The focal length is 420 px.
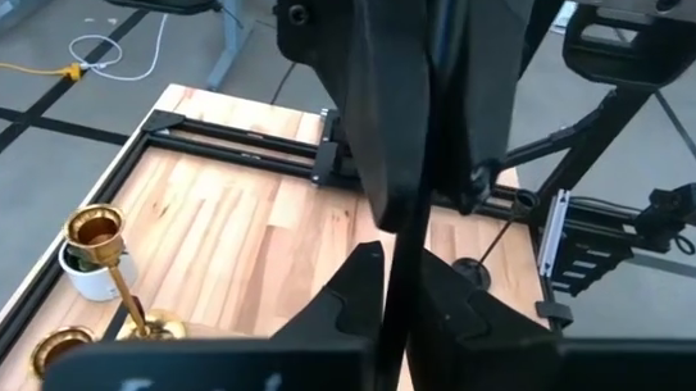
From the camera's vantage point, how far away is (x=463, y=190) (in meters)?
0.064

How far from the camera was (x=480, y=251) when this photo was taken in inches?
28.77

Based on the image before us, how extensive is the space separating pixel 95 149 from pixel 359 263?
2066 millimetres

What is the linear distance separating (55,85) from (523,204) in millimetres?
2254

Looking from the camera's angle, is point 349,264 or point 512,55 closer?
point 512,55

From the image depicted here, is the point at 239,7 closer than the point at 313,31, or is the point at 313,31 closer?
the point at 313,31

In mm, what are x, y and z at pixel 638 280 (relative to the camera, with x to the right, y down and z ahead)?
(1341, 390, 1884)

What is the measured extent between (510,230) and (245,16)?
262.2 cm

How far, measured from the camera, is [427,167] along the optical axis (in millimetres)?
70

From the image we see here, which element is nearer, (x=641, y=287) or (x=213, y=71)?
(x=641, y=287)

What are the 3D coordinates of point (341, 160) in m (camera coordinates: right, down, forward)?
(-0.011, -0.063, 0.756)

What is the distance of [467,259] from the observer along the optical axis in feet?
2.304

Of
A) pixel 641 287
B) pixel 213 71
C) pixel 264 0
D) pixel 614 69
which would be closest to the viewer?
pixel 614 69

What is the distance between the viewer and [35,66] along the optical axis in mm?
2103

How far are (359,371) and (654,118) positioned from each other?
3.571 metres

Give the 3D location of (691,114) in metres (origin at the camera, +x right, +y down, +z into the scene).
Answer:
(2.560, -0.601, 3.012)

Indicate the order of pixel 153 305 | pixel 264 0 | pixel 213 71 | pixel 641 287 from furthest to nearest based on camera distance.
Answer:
pixel 264 0
pixel 213 71
pixel 641 287
pixel 153 305

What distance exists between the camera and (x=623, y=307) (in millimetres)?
1760

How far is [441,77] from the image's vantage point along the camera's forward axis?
0.068 m

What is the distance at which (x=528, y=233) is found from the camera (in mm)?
780

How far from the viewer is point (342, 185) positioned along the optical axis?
29.96 inches

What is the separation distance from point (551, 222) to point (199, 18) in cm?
265.3

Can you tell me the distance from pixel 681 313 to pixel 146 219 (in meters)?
2.175
